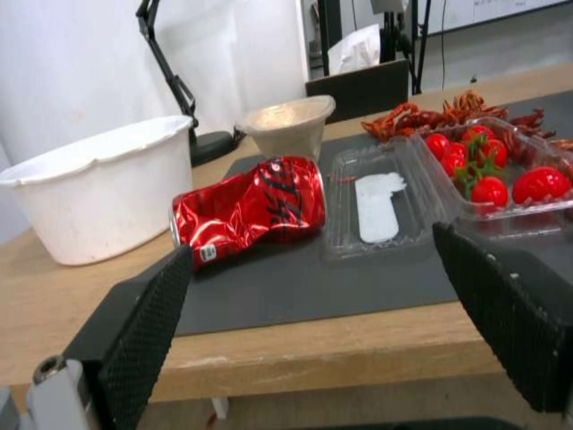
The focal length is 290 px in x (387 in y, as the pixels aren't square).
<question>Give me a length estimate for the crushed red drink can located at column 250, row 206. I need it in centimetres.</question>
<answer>13.3</answer>
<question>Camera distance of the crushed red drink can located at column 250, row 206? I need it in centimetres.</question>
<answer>26.6</answer>
